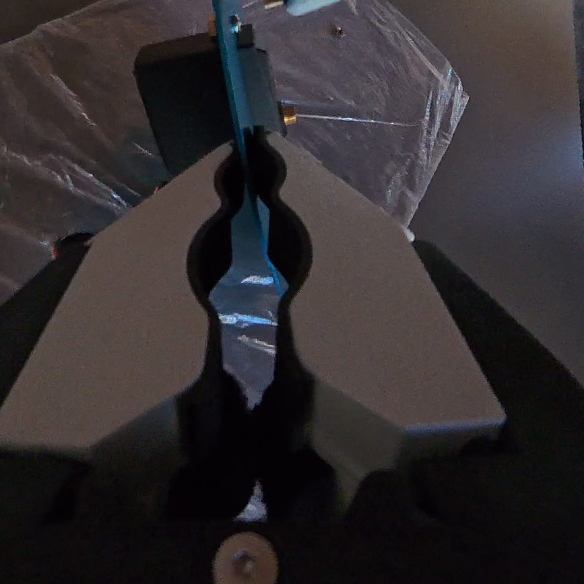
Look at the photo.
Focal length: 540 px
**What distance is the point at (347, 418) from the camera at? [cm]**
7.3 cm

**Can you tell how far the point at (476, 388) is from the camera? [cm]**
7.6 cm

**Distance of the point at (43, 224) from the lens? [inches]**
6.8 in

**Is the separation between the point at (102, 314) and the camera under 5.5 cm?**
no

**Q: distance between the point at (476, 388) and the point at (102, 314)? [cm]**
5.3 cm

